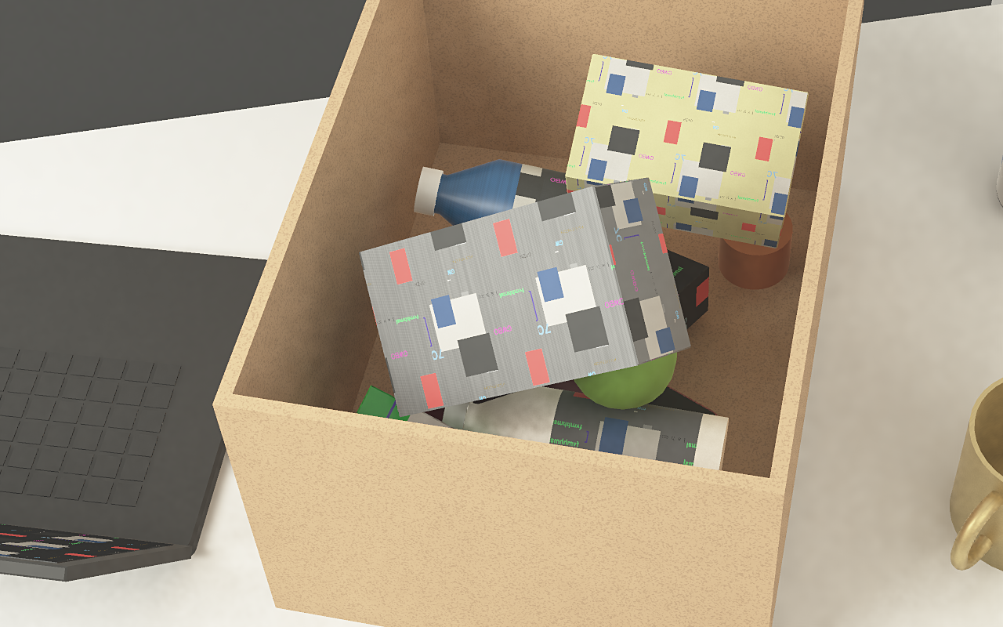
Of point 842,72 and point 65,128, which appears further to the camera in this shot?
point 65,128

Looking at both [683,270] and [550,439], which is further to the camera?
[683,270]

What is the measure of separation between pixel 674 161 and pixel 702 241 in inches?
7.68

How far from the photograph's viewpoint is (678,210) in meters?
1.156

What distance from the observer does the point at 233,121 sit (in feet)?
4.678

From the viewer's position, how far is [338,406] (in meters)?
1.219

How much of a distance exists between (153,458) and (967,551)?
51.3 cm

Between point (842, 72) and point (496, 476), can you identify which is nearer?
point (496, 476)

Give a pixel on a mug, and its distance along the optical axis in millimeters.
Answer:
(980, 486), 1117 millimeters

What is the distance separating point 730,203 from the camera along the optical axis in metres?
1.130

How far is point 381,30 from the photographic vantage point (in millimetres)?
1190

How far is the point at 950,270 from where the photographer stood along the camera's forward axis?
1.301m

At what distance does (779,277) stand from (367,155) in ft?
0.982

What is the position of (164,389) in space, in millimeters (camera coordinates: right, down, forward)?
(-224, 51, 1262)

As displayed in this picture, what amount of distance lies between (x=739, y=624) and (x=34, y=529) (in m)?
0.442

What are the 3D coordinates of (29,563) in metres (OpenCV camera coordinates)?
(-0.243, 0.129, 0.979)

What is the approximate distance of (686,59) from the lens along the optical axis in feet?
4.176

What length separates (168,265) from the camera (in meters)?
1.328
